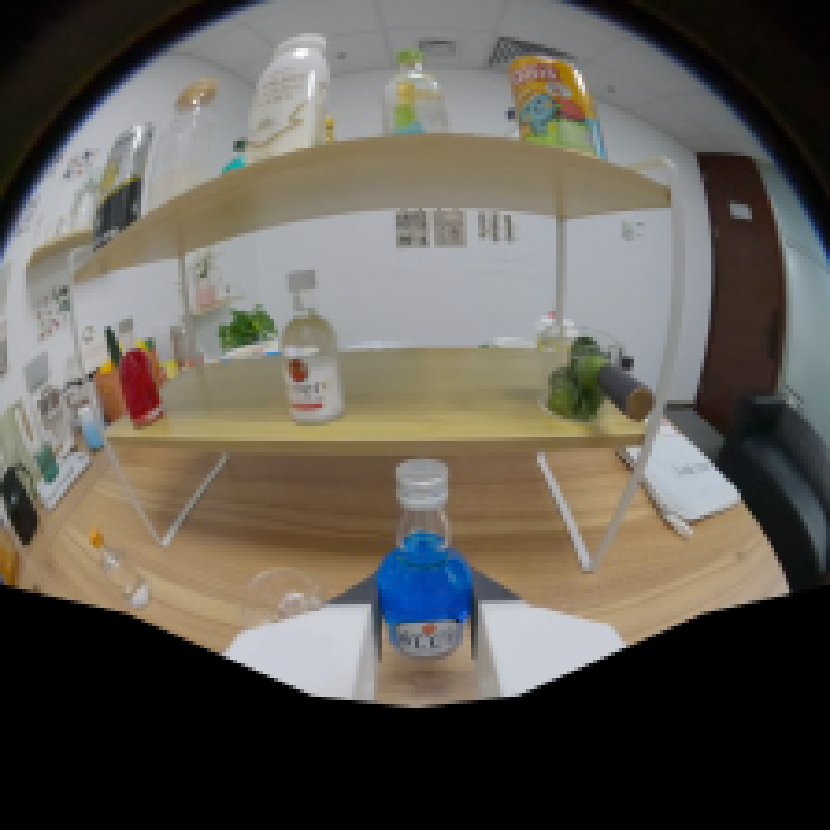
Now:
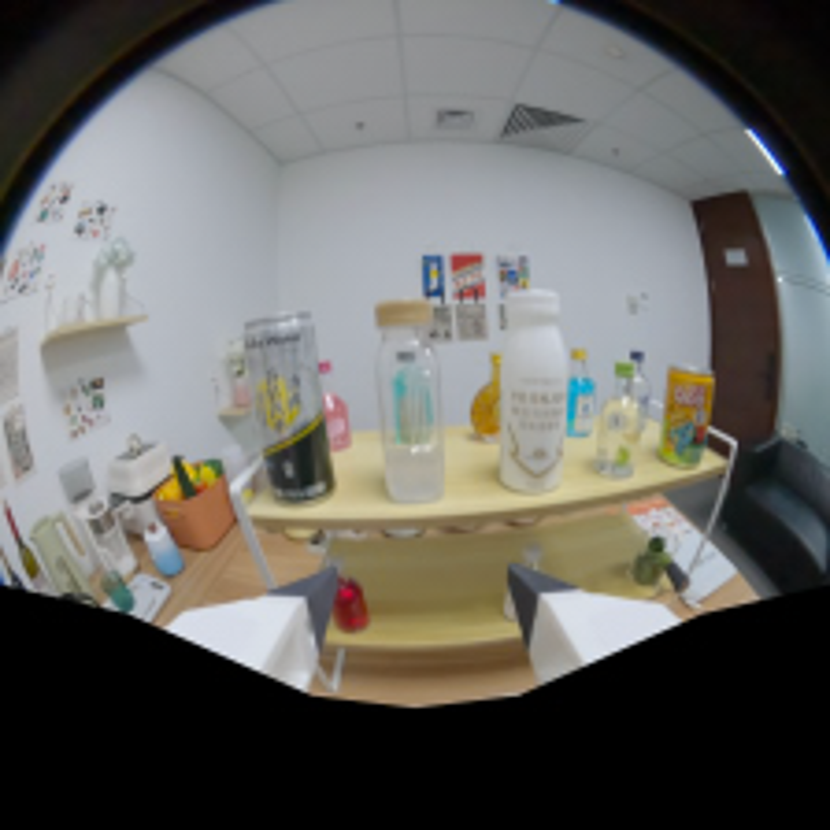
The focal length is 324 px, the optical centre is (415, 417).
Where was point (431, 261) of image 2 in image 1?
hidden
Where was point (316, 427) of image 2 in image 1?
[125, 186]
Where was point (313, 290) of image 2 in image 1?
hidden
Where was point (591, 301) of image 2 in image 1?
[581, 219]
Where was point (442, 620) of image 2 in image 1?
[221, 417]
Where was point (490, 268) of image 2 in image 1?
hidden
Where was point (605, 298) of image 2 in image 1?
[597, 218]
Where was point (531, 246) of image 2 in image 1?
hidden
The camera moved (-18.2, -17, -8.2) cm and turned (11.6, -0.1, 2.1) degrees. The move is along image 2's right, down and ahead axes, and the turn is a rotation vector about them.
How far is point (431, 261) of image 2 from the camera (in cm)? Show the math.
In image 1: hidden, so can't triangulate
Estimated depth ≈ 185.6 cm
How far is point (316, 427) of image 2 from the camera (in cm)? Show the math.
In image 1: (125, 186)
Lens distortion: too large to triangulate
Estimated depth ≈ 23.2 cm
